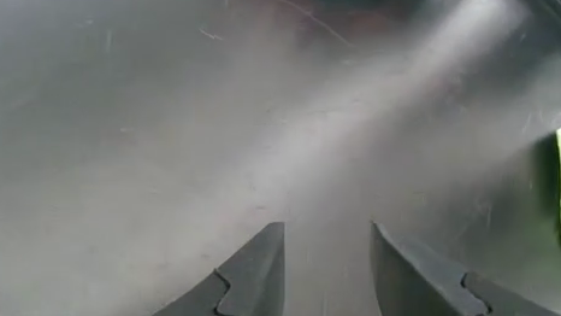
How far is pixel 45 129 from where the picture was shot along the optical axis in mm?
200

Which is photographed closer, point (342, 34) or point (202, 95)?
point (202, 95)

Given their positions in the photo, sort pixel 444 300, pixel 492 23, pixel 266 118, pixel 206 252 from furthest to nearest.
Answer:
pixel 492 23 → pixel 266 118 → pixel 206 252 → pixel 444 300

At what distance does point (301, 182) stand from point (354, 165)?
0.042 metres

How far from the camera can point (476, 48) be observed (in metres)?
0.360

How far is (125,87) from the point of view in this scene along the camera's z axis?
0.737 ft

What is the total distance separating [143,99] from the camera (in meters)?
0.226

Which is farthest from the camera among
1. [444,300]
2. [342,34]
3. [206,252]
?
[342,34]

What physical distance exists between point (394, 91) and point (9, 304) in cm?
26.8

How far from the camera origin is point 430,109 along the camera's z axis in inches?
12.00

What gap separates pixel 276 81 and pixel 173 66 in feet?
0.216

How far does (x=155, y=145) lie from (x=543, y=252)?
28.7cm

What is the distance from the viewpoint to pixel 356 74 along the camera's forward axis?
0.292 metres

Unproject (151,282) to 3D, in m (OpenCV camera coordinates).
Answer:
(-0.062, 0.060, 0.186)

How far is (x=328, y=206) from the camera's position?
0.237m

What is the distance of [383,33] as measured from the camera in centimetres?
32.2

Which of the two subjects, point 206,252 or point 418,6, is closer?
point 206,252

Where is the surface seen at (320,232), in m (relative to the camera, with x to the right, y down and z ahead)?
(0.024, 0.044, 0.228)

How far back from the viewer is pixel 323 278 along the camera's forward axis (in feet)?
0.710

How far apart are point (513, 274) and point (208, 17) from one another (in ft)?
0.905

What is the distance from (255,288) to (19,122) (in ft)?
0.611

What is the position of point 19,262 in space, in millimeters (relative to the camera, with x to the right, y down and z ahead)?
(-115, 46, 173)

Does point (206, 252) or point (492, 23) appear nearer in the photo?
point (206, 252)
